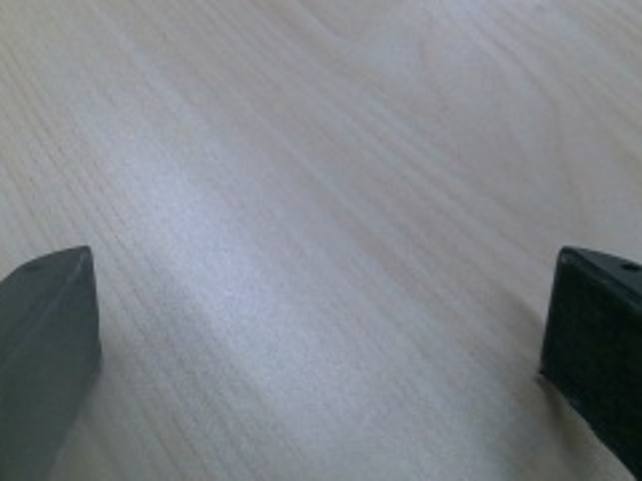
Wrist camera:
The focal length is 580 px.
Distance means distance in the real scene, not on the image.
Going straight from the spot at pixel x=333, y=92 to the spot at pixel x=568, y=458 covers 88 mm.
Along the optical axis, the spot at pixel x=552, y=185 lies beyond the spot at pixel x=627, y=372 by 51 mm.
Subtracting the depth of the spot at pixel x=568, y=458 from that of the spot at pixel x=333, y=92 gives 37 mm.
